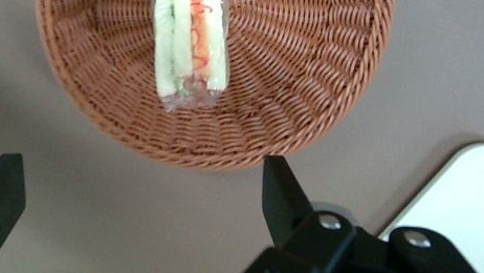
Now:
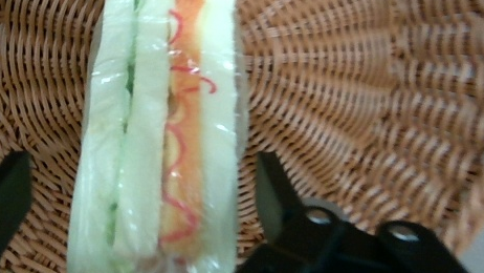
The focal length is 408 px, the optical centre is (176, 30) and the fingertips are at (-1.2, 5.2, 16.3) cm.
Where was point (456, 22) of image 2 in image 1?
out of view
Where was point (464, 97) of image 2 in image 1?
[360, 3]
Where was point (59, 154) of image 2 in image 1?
[139, 71]
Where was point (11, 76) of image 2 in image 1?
[106, 29]
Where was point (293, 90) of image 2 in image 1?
[266, 14]
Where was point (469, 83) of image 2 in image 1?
out of view
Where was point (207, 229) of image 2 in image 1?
[213, 67]
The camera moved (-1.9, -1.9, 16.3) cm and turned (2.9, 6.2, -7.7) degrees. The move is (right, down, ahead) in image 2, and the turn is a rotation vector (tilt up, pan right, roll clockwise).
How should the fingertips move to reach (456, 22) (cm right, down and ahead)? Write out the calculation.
Match in image 1: out of view, so can't triangulate
Depth ≈ 18.8 cm
Right of the camera = (x - centre x) * depth / focal length = (456 - 176) * 18.8 / 408 = 12.9 cm
Down from the camera = (y - centre y) * depth / focal length = (22 - 30) * 18.8 / 408 = -0.4 cm
Offset = (right, down, depth) - fingertips = (12.9, -0.4, 18.8) - (-1.2, 5.2, 16.3) = (14.1, -5.6, 2.5) cm
Would closing now pinch that exact spot? no
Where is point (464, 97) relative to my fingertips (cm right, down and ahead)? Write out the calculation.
Match in image 1: (360, 3)
Lens distortion: small
Corrected for the turn = (360, 3) rotated by (-2.9, -6.2, 7.7) degrees = (310, 45)
Shift in x = 310 - 464 = -154 px
Pixels from centre = 310 - 176 = 134 px
Depth = (focal length * move right - pixels from centre * move ahead) / shift = (408 * (-1.9) - 134 * 16.3) / (-154) = (-775.2 - 2184.2) / (-154) = -2959.4 / (-154) = 19.2 cm
Right of the camera ≈ 13.7 cm
Down from the camera ≈ 3.2 cm
Offset = (right, down, depth) - fingertips = (13.7, 3.2, 19.2) - (-1.2, 5.2, 16.3) = (14.9, -2.0, 2.9) cm
Would closing now pinch that exact spot? no
